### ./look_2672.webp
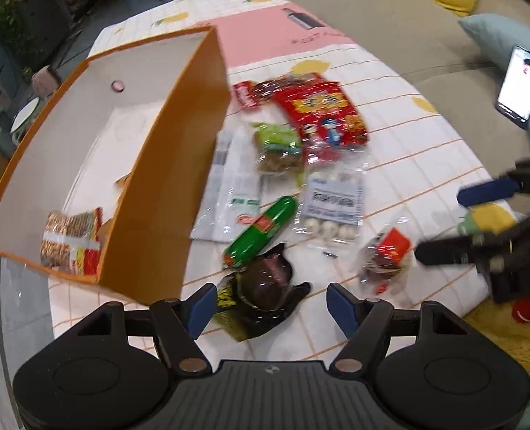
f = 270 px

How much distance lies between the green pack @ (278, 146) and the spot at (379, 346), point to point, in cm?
Between the green pack @ (278, 146) and the spot at (379, 346), the distance is 20.5 cm.
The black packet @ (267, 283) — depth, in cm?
Seen from the camera, the black packet @ (267, 283) lies at a depth of 19.4 cm.
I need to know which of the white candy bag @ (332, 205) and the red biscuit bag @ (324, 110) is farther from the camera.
Between the white candy bag @ (332, 205) and the red biscuit bag @ (324, 110), the one lying at greater depth is the red biscuit bag.
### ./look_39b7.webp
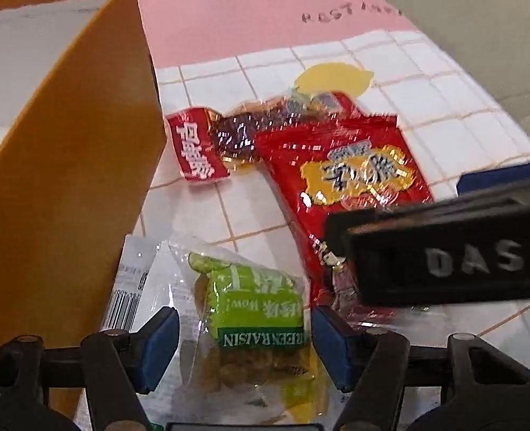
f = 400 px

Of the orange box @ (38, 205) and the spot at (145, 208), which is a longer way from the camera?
When the orange box @ (38, 205) and the spot at (145, 208) are compared by camera distance, the farther is the spot at (145, 208).
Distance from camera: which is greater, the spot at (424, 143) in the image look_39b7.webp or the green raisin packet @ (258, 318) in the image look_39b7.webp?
Out of the spot at (424, 143) in the image look_39b7.webp and the green raisin packet @ (258, 318) in the image look_39b7.webp, the one further from the camera is the spot at (424, 143) in the image look_39b7.webp.
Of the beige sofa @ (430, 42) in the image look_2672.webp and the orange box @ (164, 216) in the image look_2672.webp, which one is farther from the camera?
Measured from the camera, the farther of the orange box @ (164, 216) in the image look_2672.webp and the beige sofa @ (430, 42) in the image look_2672.webp is the beige sofa.
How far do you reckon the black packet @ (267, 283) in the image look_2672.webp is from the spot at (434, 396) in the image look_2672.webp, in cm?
Straight-line distance, the black packet @ (267, 283) in the image look_2672.webp to the spot at (434, 396) in the image look_2672.webp: 15.9 cm.
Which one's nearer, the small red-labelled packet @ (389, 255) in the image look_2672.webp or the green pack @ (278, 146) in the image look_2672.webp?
Of the small red-labelled packet @ (389, 255) in the image look_2672.webp and the green pack @ (278, 146) in the image look_2672.webp, the one in front from the camera's view is the small red-labelled packet.
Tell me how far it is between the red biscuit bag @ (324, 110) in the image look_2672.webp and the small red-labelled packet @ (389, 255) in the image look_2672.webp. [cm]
The Euclidean distance from the red biscuit bag @ (324, 110) in the image look_2672.webp to the small red-labelled packet @ (389, 255) in the image look_2672.webp measures 18.3 cm.
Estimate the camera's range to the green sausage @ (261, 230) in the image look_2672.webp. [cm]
Looking through the camera, the green sausage @ (261, 230) in the image look_2672.webp is about 22.5 cm away.
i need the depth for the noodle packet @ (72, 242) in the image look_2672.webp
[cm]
From where the picture was taken, the noodle packet @ (72, 242) in the image look_2672.webp is about 21.8 cm away.
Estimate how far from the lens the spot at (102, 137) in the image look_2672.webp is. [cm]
The spot at (102, 137) in the image look_2672.webp is at a depth of 34.3 cm.
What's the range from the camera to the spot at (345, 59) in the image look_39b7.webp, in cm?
The spot at (345, 59) in the image look_39b7.webp sits 31.5 cm from the camera.
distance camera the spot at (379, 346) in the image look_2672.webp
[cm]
In camera coordinates, the spot at (379, 346) in the image look_2672.webp has a depth of 6.7 cm.
